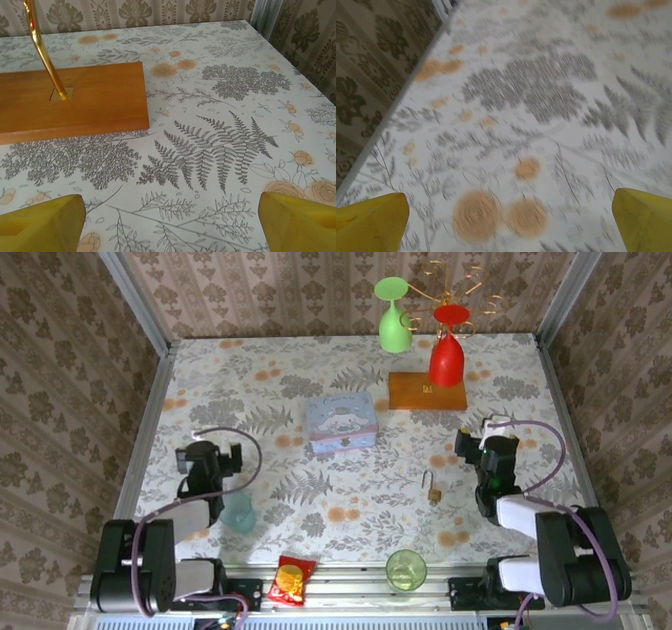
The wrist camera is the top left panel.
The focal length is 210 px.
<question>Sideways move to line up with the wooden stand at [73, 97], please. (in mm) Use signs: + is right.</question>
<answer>-118</answer>
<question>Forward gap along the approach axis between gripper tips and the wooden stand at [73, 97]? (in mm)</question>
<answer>175</answer>
